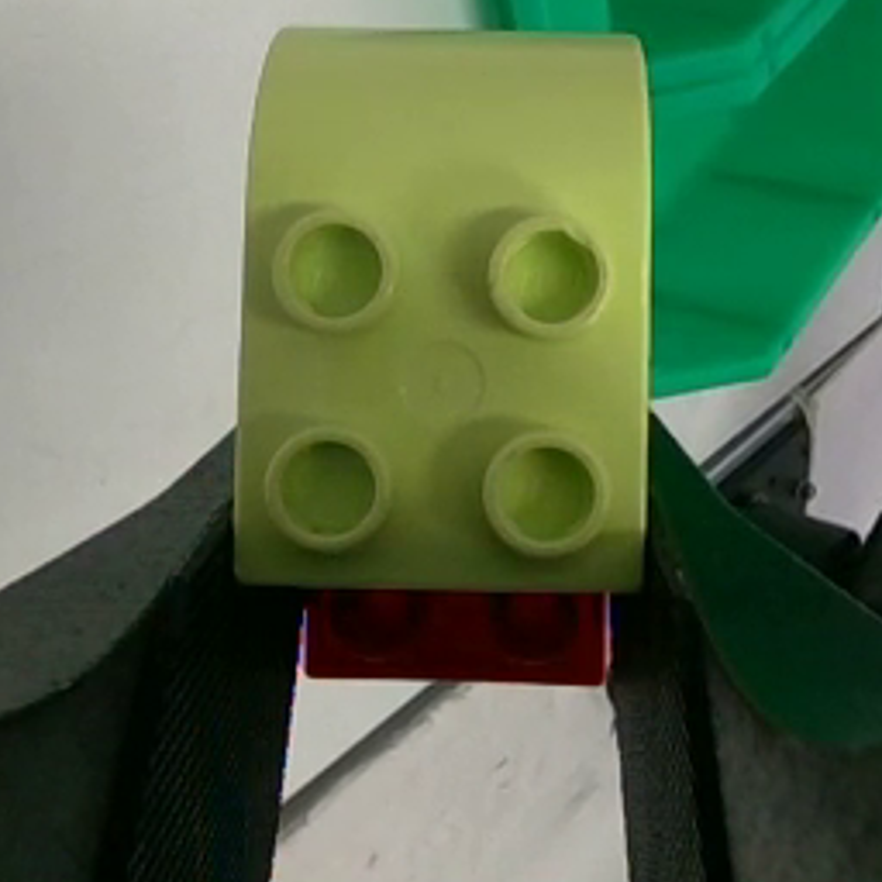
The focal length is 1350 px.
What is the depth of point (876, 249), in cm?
80.8
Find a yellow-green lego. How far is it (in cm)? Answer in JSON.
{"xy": [442, 277], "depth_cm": 10.4}
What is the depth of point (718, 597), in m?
0.089
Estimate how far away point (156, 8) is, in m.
0.324
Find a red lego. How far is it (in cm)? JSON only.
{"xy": [366, 632], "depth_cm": 11.8}
